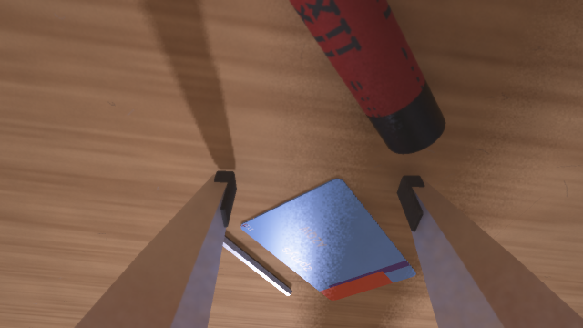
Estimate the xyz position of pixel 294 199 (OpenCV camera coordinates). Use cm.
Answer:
(0.1, 1.5, 12.2)

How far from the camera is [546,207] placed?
12.3cm

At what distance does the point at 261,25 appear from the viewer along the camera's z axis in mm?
80

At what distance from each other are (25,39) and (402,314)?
227 millimetres

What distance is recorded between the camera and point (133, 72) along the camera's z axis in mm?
89

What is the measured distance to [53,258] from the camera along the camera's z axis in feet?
0.51

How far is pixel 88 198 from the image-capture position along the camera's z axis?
0.12 metres

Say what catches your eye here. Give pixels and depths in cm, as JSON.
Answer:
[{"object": "card", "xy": [331, 241], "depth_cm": 13.9}, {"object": "battery", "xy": [376, 68], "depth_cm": 6.9}]

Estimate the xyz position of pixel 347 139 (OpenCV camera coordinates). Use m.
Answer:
(0.020, -0.009, 0.103)

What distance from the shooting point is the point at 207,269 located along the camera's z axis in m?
0.08

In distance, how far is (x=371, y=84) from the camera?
0.07 meters

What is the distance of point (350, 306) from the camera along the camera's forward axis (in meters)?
0.18
